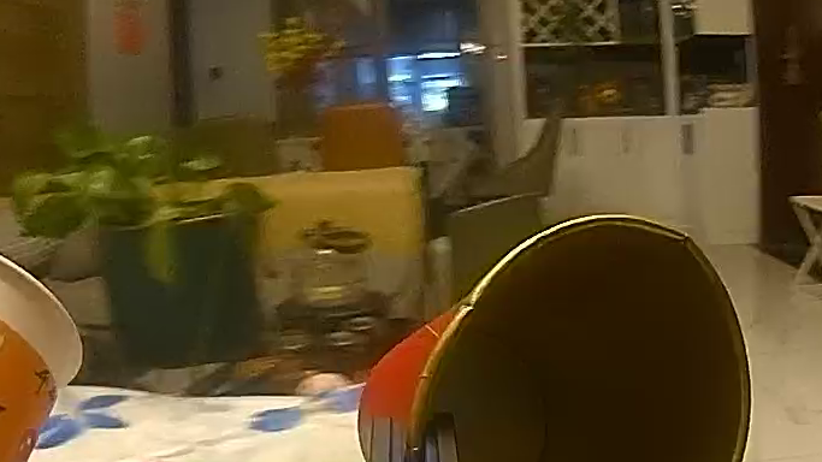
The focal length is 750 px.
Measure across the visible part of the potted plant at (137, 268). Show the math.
Real size: about 23.6 cm
Edge pixels: (131, 363), (146, 134)
Size in pixels = sqrt((146 - 131)^2 + (363 - 134)^2) = 229 px
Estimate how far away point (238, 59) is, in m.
5.14
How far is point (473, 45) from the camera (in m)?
4.97
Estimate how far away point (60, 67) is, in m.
3.30
